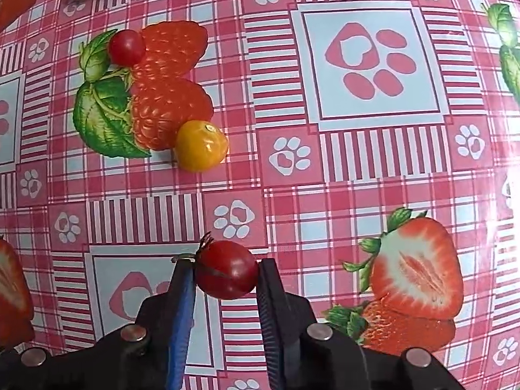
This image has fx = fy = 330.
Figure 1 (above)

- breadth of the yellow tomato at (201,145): 24 mm
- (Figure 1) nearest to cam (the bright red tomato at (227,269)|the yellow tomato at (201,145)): the bright red tomato
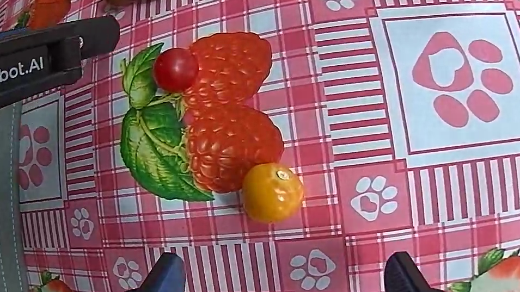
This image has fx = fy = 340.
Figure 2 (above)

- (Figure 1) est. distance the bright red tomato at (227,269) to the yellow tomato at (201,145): 57 mm
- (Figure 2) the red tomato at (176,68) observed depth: 137 mm
